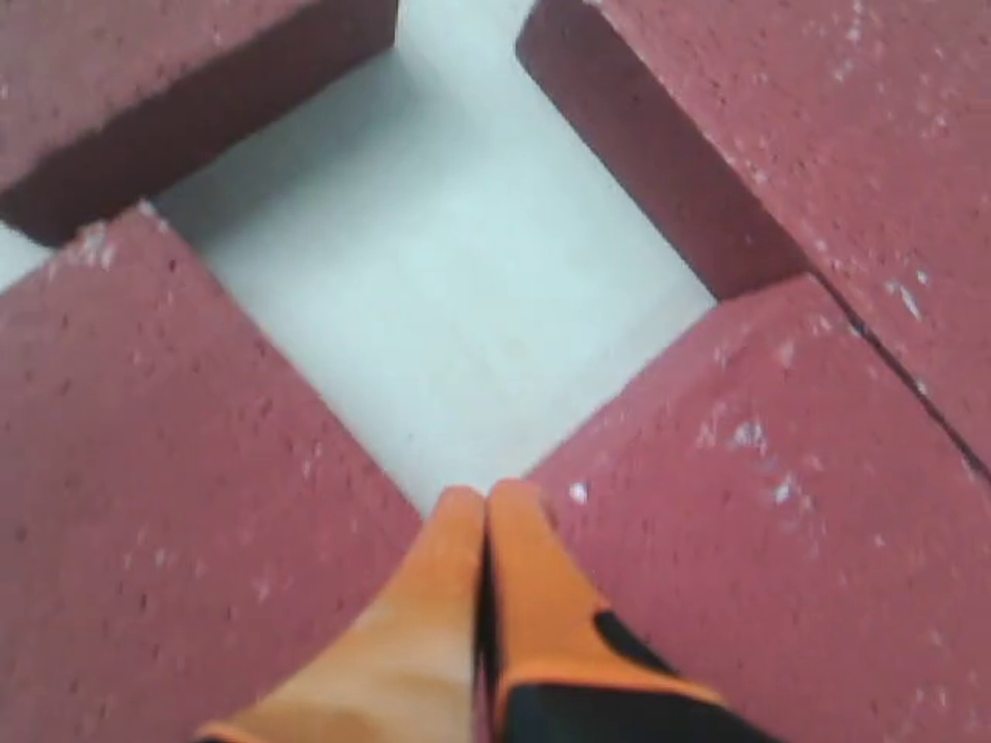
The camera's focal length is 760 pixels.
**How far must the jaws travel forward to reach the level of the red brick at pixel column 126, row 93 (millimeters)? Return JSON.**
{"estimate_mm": 80}

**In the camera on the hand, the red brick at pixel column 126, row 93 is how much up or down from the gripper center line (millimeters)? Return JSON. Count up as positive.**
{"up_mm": 63}

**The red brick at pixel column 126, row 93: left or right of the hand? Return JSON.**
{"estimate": "left"}

